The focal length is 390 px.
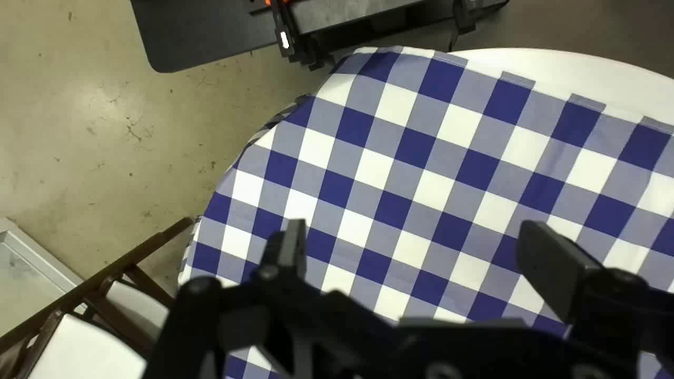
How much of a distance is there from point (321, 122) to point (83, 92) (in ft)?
4.03

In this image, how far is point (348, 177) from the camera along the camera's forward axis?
1.713 ft

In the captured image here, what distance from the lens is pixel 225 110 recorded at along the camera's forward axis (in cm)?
125.7

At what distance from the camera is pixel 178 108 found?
1.29m

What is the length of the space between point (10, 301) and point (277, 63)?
1.37 metres

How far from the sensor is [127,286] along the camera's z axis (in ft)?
3.28

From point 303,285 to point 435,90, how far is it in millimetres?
409

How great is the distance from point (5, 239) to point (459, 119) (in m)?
1.79

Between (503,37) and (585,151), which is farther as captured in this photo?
(503,37)

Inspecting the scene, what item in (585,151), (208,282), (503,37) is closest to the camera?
(208,282)

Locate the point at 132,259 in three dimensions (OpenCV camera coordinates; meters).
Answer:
(-0.573, 0.188, 1.070)

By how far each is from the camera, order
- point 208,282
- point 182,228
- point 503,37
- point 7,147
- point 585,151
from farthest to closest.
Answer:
point 7,147, point 182,228, point 503,37, point 585,151, point 208,282

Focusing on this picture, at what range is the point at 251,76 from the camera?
3.969 feet

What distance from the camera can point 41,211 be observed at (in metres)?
1.52

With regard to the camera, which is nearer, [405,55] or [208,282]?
[208,282]

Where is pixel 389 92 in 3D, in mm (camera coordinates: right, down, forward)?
(63, -123, 481)

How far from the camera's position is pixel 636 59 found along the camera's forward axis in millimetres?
1030

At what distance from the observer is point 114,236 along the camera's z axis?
1481 mm

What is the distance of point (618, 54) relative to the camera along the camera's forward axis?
1036 mm

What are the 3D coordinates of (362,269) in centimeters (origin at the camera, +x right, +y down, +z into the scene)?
(3.3, 11.3, 55.5)

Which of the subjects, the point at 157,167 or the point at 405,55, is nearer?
the point at 405,55

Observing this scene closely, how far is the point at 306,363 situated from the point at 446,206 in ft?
1.43

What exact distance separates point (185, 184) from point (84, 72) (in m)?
0.51
